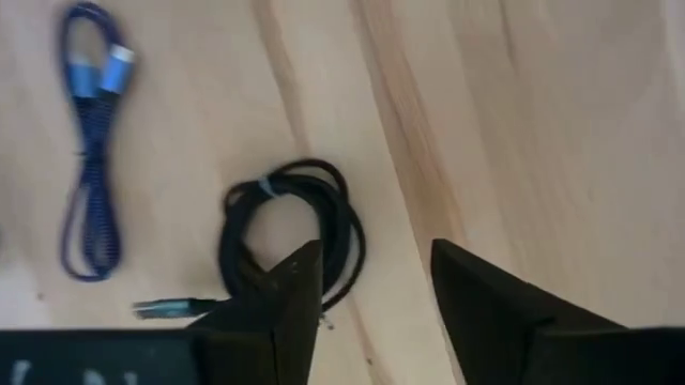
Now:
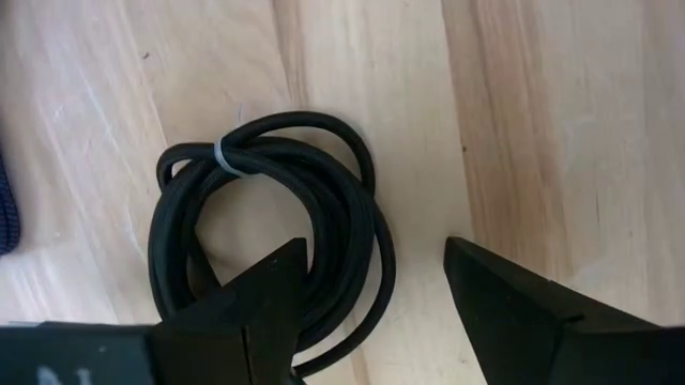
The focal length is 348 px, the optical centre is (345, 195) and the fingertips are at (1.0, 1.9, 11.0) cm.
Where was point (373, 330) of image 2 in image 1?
[355, 282]
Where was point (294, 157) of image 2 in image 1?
[303, 183]
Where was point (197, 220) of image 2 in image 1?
[243, 230]
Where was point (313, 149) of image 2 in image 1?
[313, 178]
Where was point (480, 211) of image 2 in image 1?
[410, 204]
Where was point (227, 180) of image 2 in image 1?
[263, 200]
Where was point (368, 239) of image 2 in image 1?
[347, 227]
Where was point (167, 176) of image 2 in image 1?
[227, 205]
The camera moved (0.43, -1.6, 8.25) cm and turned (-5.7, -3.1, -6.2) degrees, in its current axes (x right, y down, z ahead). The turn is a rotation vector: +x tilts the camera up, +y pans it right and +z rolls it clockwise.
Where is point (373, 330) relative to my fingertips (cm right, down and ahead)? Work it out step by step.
In image 1: (355, 282)
Lens distortion: small
With the camera's turn undone = (355, 282) rotated by (5.7, 3.1, 6.2) degrees = (366, 248)
Parallax in y = 248 - 330 = -82 px
Pixels from centre = 248 - 195 = 53 px
Depth = (focal length * move down - pixels from centre * move ahead) / parallax = (348 * (-1.6) - 53 * 8.25) / (-82) = (-556.8 - 437.25) / (-82) = -994.05 / (-82) = 12.1 cm
Right of the camera = (x - centre x) * depth / focal length = (373 - 345) * 12.1 / 348 = 1.0 cm
Down from the camera = (y - centre y) * depth / focal length = (330 - 195) * 12.1 / 348 = 4.7 cm
From the fingertips = (right, down, depth) - fingertips = (1.0, 4.7, 12.1) - (1.0, 1.9, 11.0) = (0.0, 2.8, 1.1) cm
Between the fingers? no
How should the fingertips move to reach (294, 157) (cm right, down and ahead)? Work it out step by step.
In image 1: (303, 183)
Lens distortion: small
With the camera's turn undone = (303, 183) rotated by (5.7, 3.1, 6.2) degrees = (325, 145)
Parallax in x = 325 - 294 = 31 px
Pixels from centre = 325 - 345 = -20 px
Depth = (focal length * move right - pixels from centre * move ahead) / parallax = (348 * 0.43 - (-20) * 8.25) / 31 = (149.64 - (-165)) / 31 = 314.64 / 31 = 10.1 cm
Right of the camera = (x - centre x) * depth / focal length = (294 - 345) * 10.1 / 348 = -1.5 cm
Down from the camera = (y - centre y) * depth / focal length = (157 - 195) * 10.1 / 348 = -1.1 cm
From the fingertips = (right, down, depth) - fingertips = (-1.5, -1.1, 10.1) - (1.0, 1.9, 11.0) = (-2.5, -3.0, -0.9) cm
Between the fingers? no
